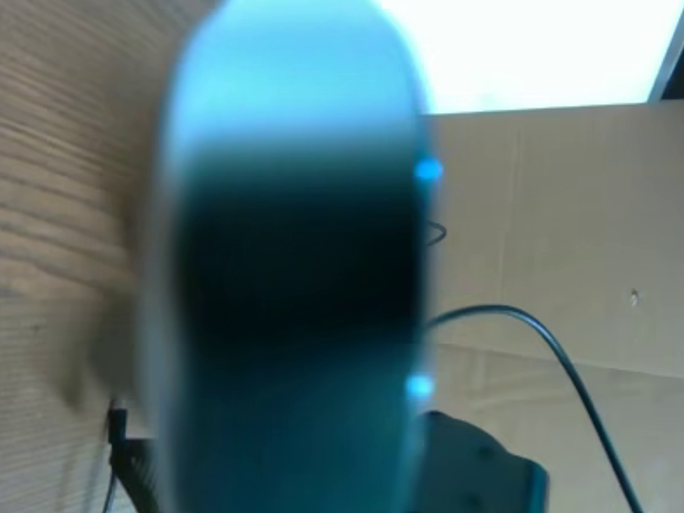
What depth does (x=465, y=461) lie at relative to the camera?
0.779 ft

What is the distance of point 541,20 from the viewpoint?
72.0cm

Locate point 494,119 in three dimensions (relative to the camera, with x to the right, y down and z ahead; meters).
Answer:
(0.262, -0.238, 1.030)

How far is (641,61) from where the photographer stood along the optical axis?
2.698ft

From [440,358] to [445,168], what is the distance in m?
0.340

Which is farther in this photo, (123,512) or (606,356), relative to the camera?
(606,356)

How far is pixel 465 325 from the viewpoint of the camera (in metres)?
1.009

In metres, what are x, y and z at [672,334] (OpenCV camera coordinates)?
(0.488, 0.117, 0.900)

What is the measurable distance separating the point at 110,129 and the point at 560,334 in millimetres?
809

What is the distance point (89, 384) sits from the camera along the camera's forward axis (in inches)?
13.71

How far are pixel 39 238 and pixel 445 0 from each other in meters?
0.561

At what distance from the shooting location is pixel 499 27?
74.3 centimetres

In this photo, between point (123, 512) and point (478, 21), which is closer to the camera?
point (123, 512)

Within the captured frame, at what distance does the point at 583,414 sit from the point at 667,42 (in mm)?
542

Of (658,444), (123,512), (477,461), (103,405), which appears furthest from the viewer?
(658,444)

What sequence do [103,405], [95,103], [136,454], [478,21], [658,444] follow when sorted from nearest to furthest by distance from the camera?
[136,454]
[95,103]
[103,405]
[478,21]
[658,444]

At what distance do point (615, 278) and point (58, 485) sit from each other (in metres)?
0.857

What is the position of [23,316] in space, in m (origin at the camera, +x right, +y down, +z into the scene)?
(-0.178, 0.034, 0.297)

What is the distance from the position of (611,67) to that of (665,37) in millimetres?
92

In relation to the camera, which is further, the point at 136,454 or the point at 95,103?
the point at 95,103

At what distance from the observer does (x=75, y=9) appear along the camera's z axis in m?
0.315

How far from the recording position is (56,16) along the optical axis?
30.3 centimetres

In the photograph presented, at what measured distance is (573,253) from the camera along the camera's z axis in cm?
95.9
